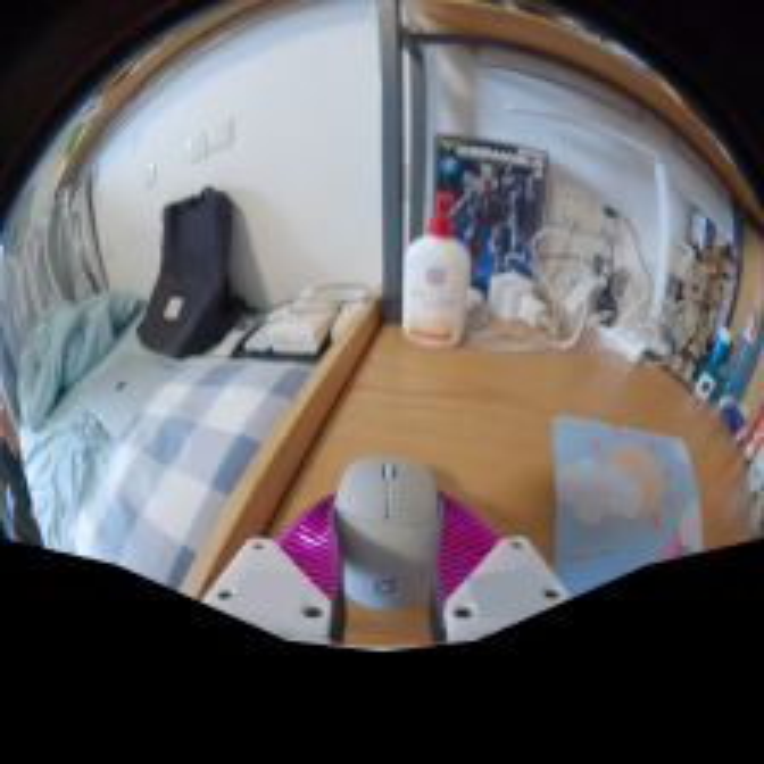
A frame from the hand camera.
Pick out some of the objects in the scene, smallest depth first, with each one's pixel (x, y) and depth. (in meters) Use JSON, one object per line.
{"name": "blue plaid blanket", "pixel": [168, 479], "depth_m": 0.273}
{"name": "white pump bottle", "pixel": [434, 267], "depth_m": 0.330}
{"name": "robot model kit box", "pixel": [499, 189], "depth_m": 0.388}
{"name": "white power adapter", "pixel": [571, 312], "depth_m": 0.388}
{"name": "white power strip", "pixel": [612, 339], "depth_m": 0.400}
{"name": "white power adapter", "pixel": [533, 312], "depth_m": 0.424}
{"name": "white power adapter", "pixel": [506, 291], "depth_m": 0.441}
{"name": "black backpack", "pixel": [189, 308], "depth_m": 0.655}

